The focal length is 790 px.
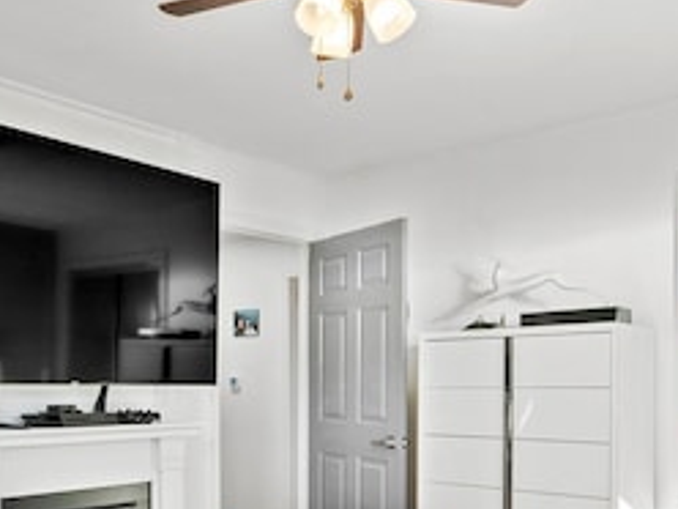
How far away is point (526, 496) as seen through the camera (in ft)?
12.4

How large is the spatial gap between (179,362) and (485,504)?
1.62 metres

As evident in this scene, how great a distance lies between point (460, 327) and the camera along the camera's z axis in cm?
435

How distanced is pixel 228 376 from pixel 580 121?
2966 millimetres

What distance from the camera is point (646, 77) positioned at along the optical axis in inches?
147

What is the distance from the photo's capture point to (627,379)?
370 centimetres

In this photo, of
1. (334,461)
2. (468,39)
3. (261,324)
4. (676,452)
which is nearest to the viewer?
(468,39)

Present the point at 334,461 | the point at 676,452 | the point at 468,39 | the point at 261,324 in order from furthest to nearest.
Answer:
the point at 261,324
the point at 334,461
the point at 676,452
the point at 468,39

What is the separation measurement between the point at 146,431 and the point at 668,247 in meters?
2.53

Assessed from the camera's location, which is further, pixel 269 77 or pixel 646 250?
pixel 646 250

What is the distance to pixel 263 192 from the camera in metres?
4.61

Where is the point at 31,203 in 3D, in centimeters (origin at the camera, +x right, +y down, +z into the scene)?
(-121, -20, 302)

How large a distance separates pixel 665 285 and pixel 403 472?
1.49 metres

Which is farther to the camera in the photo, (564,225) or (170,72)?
(564,225)

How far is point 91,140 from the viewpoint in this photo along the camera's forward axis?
3.68 m

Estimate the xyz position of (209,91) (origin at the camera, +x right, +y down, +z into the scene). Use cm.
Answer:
(-59, -69, 356)

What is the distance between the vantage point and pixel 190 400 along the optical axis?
3.95 meters

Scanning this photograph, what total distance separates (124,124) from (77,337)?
3.88 ft

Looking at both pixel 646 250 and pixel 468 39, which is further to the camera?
pixel 646 250

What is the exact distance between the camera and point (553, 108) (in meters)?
4.04

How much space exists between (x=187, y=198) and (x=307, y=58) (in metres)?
0.86

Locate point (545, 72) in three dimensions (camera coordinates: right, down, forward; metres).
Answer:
(0.80, -0.70, 3.58)

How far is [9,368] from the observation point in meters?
2.87
